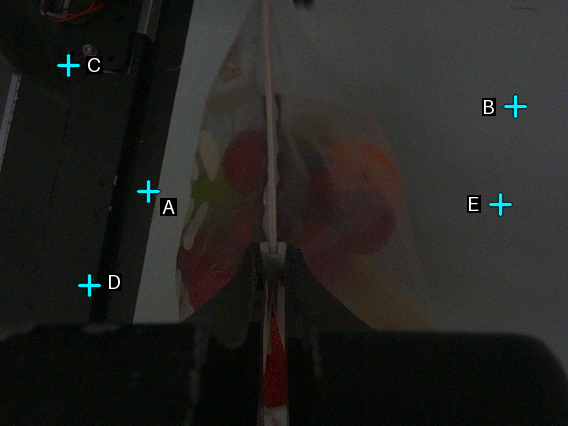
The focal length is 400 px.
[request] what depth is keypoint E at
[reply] Around 364 mm
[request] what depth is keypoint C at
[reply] Around 393 mm
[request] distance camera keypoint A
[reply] Around 389 mm
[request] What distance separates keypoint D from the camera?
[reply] Around 381 mm
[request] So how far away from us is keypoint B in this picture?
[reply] Around 368 mm
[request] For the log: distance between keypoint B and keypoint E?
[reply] Around 93 mm
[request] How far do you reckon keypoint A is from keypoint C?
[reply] Around 151 mm
